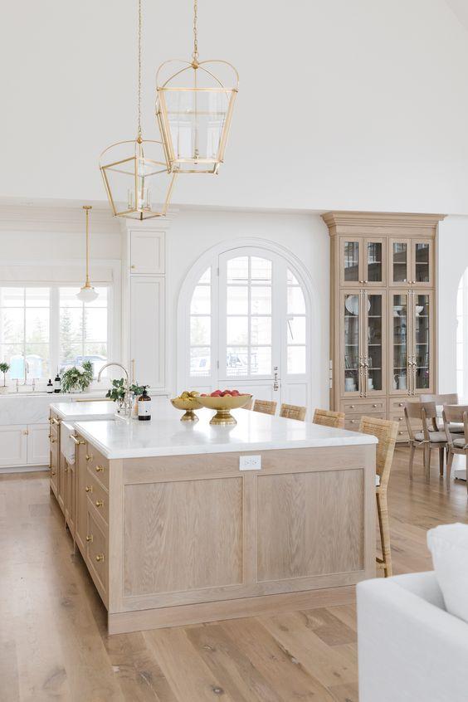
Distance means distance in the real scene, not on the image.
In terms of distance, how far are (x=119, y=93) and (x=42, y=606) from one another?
18.5 feet

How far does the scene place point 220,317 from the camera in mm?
8477

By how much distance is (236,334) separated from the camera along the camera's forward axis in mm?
8570

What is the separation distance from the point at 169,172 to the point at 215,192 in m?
4.40

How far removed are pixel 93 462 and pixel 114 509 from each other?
0.66 meters

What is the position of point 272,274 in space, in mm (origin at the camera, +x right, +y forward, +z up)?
(470, 8672, 936)

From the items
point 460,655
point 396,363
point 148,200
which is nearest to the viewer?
point 460,655

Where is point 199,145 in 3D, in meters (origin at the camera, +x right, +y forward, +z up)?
(-0.17, 3.43, 0.99)

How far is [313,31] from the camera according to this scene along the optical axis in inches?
324

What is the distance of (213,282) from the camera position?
8.44 metres

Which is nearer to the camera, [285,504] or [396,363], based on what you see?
[285,504]

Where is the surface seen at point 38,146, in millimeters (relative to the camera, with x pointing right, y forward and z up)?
(-2025, 7371, 2119)

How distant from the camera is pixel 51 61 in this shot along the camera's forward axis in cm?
737

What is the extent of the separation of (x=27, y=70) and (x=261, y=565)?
5.89m

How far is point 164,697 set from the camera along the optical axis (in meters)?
2.73

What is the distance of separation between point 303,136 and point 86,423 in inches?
195

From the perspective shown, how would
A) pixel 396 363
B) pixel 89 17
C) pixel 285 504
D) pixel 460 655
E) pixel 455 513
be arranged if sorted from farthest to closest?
pixel 396 363 → pixel 89 17 → pixel 455 513 → pixel 285 504 → pixel 460 655

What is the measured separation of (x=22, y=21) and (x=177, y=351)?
3.84 m

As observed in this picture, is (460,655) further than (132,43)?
No

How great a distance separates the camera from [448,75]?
8.71m

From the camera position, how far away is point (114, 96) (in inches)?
298

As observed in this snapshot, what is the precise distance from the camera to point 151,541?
338 centimetres
